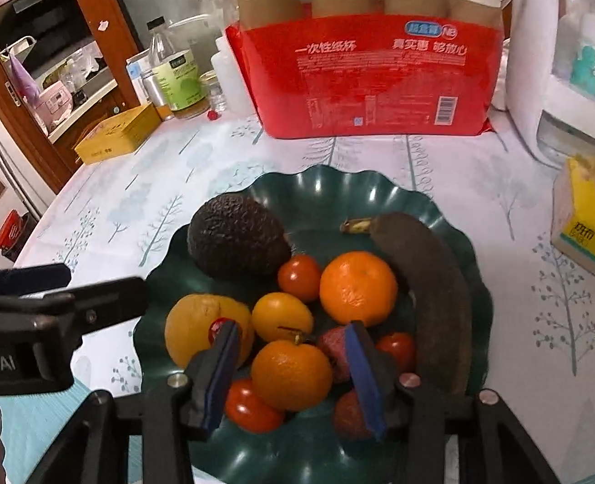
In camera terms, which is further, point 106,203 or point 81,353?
point 106,203

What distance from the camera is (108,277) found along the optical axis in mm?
240

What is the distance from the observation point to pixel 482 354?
0.401 ft

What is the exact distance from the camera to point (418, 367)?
0.400 feet

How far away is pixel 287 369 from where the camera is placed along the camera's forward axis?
4.65 inches

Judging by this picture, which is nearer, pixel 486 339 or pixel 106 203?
pixel 486 339

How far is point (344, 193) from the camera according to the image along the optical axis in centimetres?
22.2

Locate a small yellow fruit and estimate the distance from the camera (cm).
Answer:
(282,317), 14.9 cm

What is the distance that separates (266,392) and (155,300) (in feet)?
0.387

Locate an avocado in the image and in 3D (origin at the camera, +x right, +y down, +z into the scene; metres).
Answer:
[237,242], at (-0.036, 0.000, 0.165)

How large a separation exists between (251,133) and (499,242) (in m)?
0.309

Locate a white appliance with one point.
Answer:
(578, 55)

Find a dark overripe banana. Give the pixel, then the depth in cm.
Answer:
(432, 296), 13.6 cm

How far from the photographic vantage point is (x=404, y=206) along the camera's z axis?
0.199 metres

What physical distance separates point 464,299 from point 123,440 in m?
0.165

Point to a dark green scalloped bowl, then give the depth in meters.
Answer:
[314,465], 0.114 meters

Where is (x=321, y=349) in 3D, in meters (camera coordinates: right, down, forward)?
(0.013, 0.056, 0.138)

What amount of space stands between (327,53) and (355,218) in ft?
0.504

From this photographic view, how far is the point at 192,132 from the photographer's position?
389mm

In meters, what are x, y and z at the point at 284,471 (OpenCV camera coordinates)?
(-0.007, 0.123, 0.112)

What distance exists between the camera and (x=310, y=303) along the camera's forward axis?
0.179 meters

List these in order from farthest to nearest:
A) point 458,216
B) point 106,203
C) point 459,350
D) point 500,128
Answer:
point 106,203 > point 500,128 > point 458,216 > point 459,350
